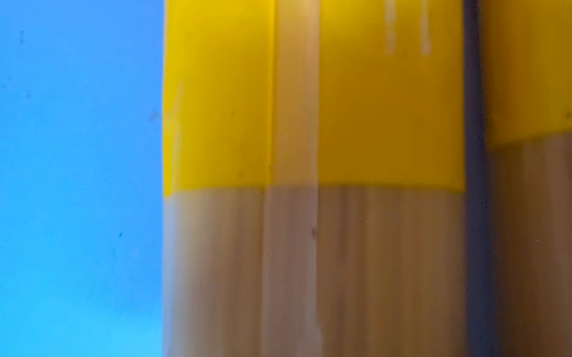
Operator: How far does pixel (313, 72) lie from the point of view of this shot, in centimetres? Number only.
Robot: 8.3
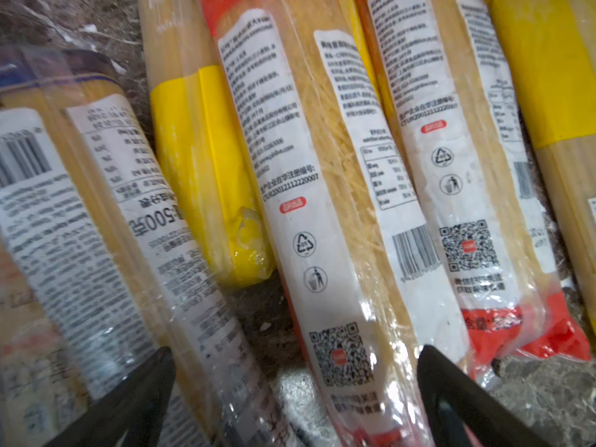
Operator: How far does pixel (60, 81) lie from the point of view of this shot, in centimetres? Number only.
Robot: 11.2
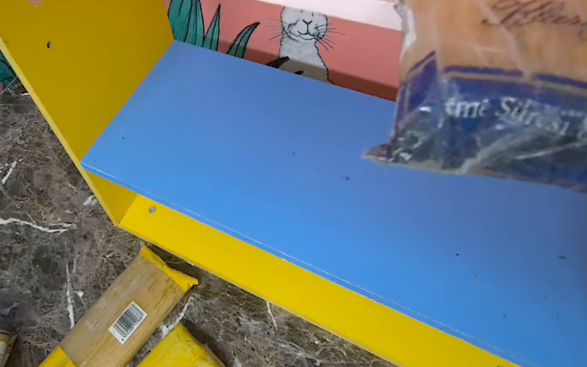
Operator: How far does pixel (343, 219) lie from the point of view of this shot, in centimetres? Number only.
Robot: 43.9
